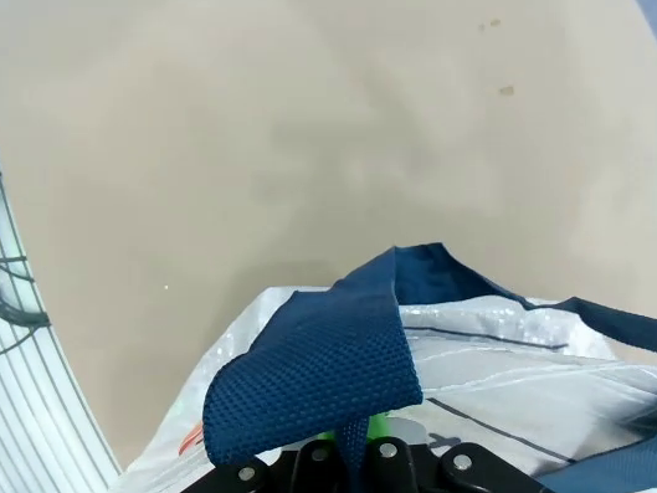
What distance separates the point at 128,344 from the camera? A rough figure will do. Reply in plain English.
321 millimeters.
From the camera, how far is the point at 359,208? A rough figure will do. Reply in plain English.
Somewhere near 319 millimeters.
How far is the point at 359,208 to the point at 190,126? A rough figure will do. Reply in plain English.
About 139 millimeters, straight-line.
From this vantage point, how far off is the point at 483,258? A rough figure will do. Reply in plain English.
Its depth is about 320 millimeters.
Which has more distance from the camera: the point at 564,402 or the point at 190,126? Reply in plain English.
the point at 190,126
